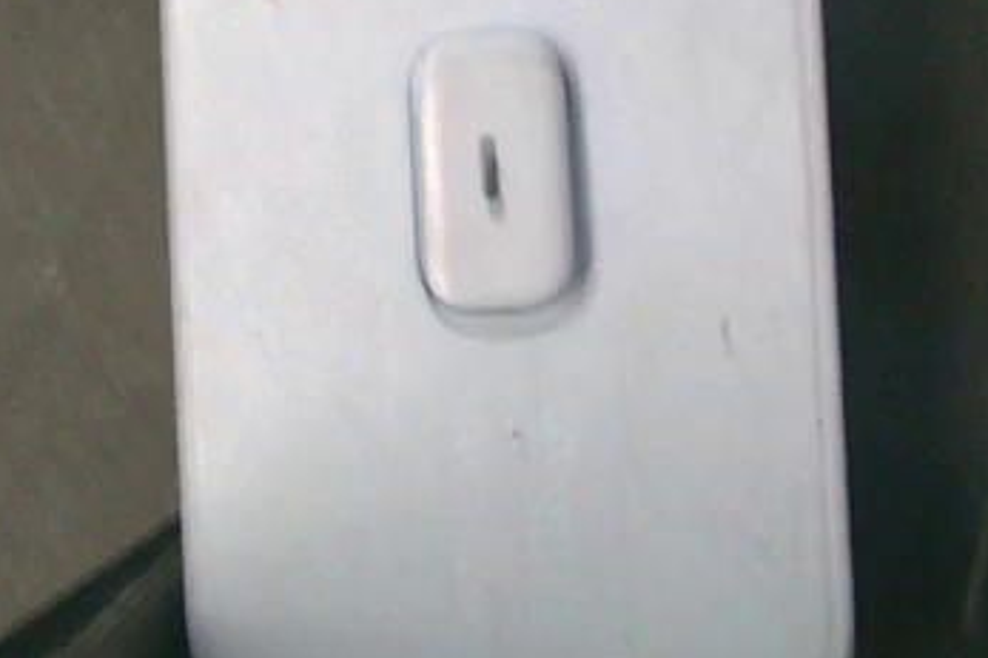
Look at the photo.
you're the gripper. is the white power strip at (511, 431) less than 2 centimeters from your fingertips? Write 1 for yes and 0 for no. 0
